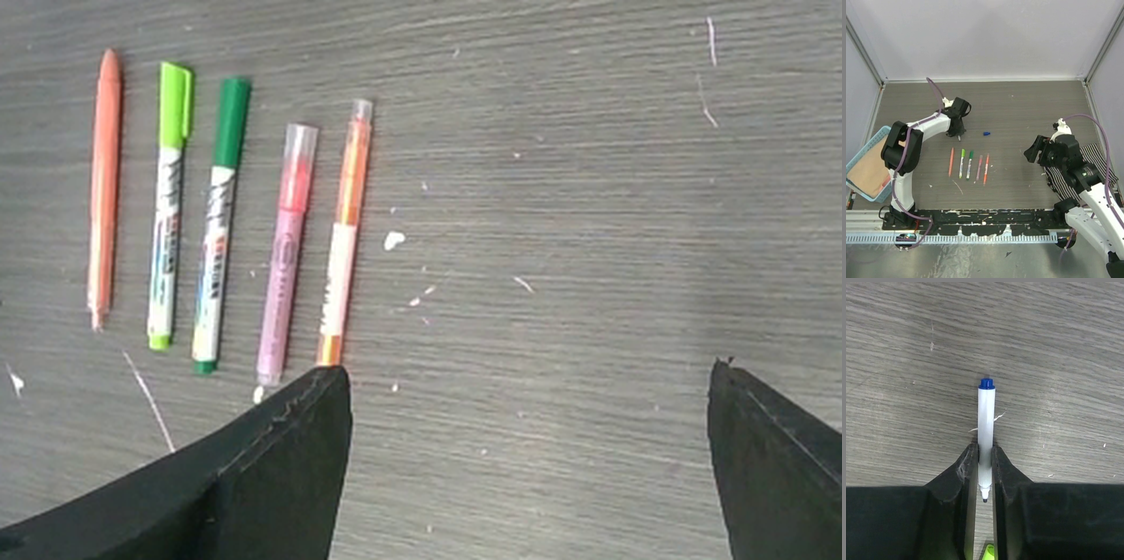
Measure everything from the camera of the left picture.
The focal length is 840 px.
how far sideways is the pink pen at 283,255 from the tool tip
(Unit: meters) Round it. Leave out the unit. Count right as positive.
-0.11
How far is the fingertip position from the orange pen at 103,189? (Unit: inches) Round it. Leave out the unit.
14
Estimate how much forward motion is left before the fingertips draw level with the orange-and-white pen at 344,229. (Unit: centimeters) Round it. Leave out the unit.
17
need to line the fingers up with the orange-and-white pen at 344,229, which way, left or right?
left
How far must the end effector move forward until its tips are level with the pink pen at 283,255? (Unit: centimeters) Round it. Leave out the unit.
16
